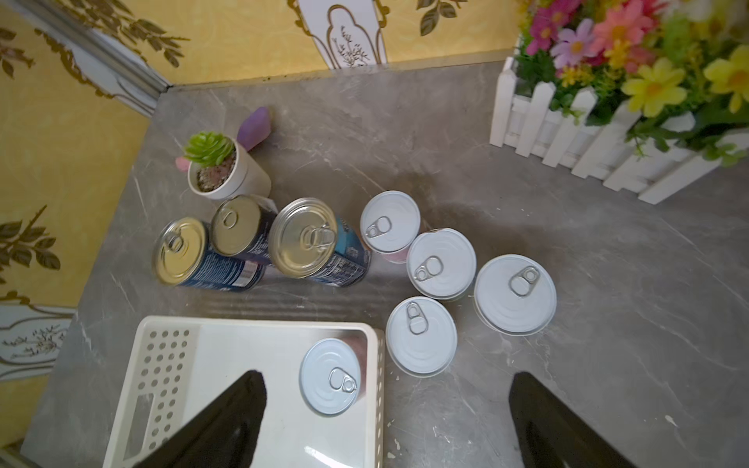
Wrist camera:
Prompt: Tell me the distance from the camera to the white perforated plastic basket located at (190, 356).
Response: ~0.408 metres.

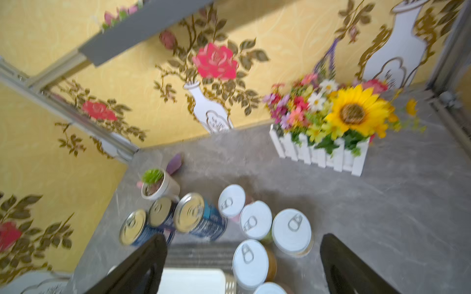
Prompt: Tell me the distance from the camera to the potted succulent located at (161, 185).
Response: ~0.513 metres.

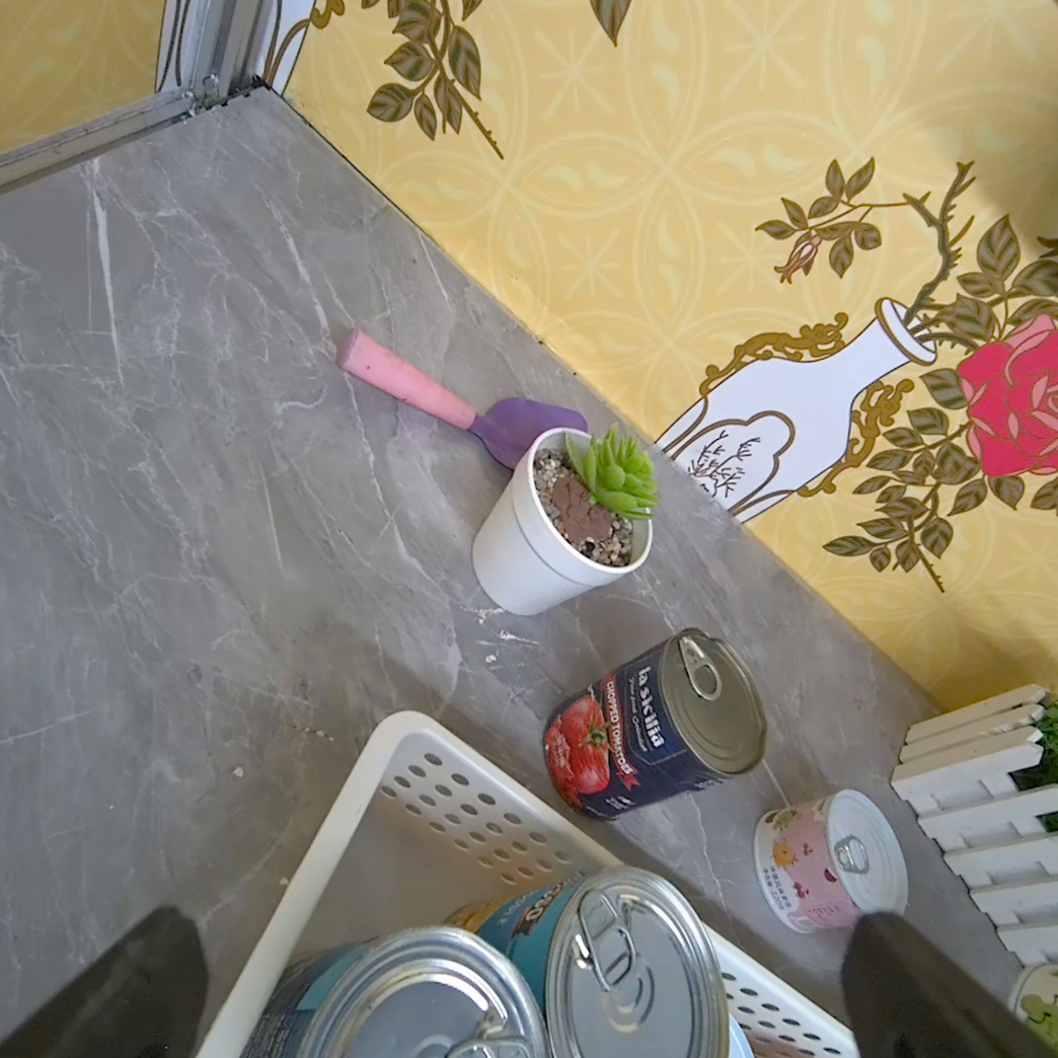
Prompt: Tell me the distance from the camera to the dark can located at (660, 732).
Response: ~0.335 metres.

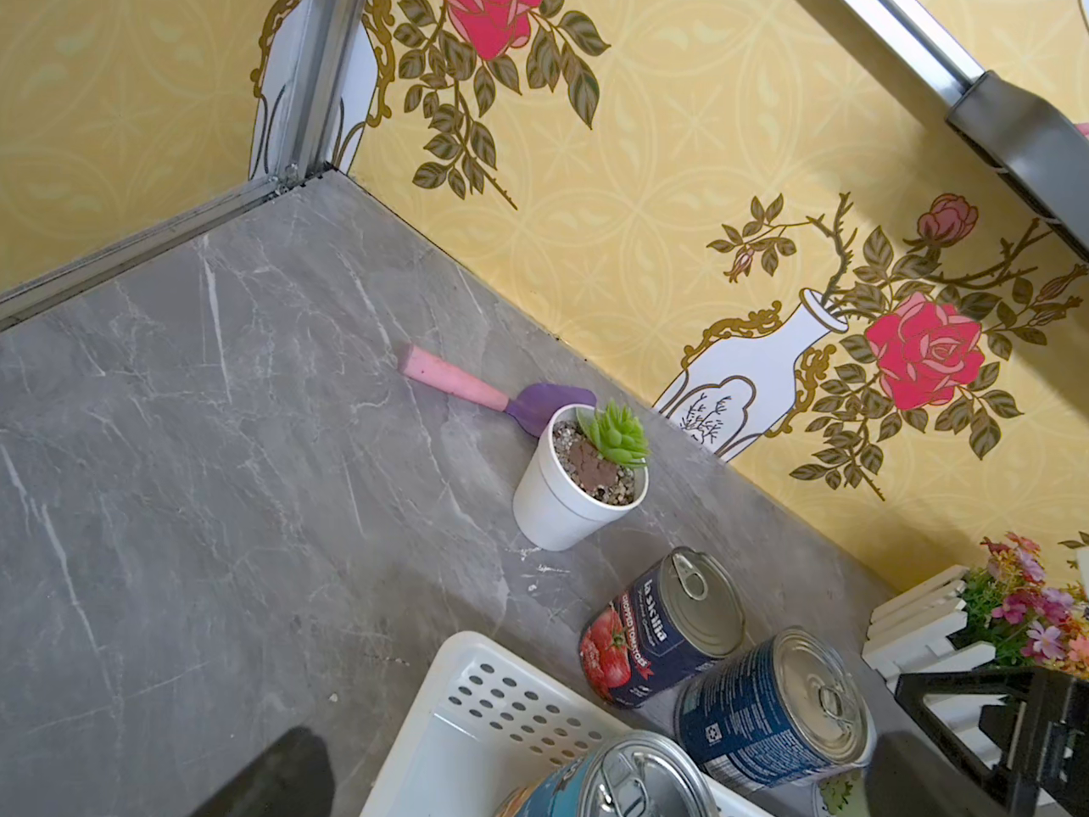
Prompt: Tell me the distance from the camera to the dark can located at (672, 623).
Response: ~0.360 metres.

